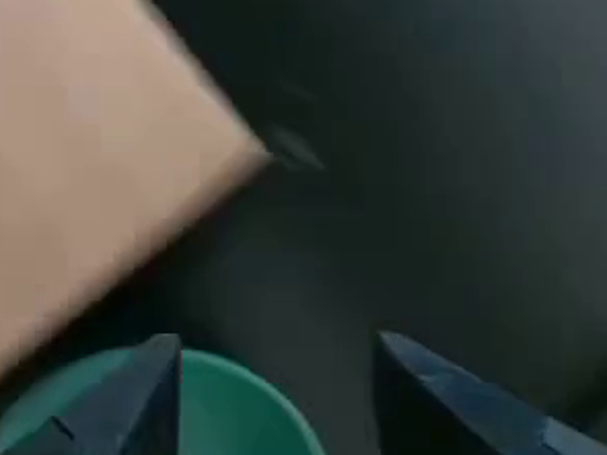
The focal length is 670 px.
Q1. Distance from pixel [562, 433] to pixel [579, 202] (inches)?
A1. about 14.5 in

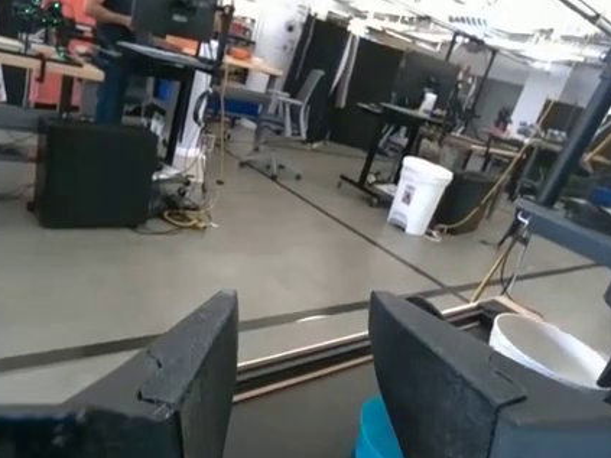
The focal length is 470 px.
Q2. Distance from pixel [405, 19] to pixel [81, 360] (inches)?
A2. about 225.3 in

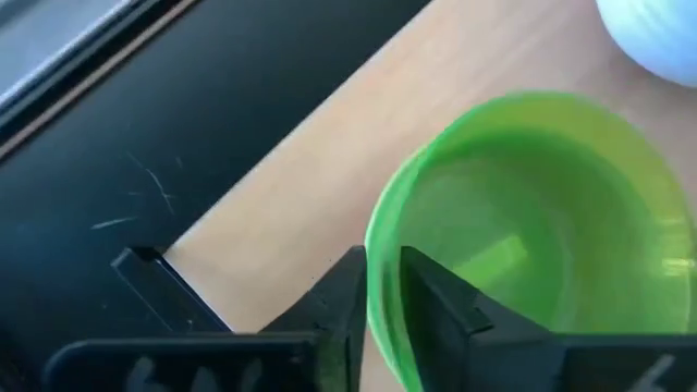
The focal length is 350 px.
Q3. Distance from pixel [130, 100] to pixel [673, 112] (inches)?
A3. about 17.0 in

